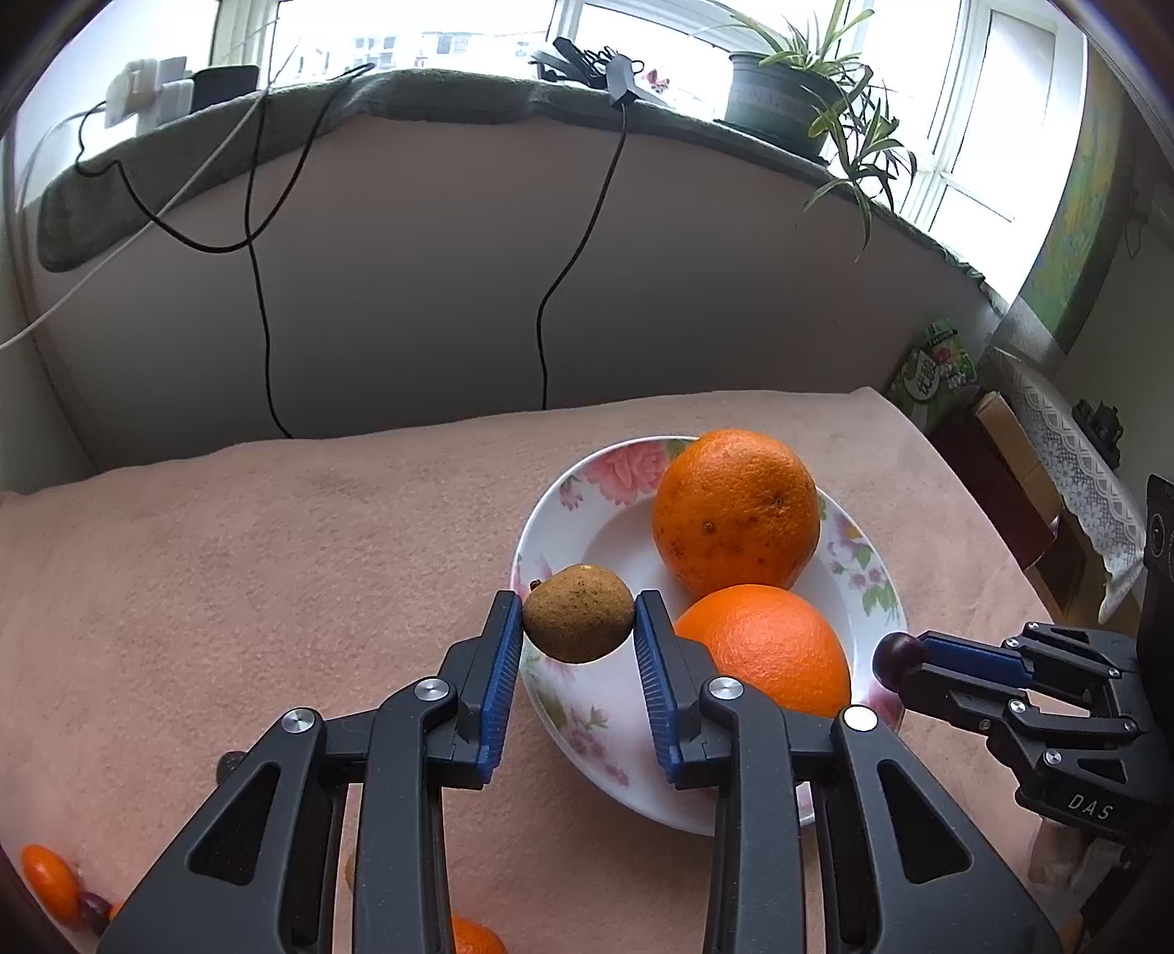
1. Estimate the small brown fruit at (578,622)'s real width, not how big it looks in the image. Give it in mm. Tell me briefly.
About 29 mm across.
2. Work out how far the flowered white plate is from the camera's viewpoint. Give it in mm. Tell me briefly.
Around 129 mm.
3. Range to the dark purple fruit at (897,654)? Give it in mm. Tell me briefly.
Around 127 mm.
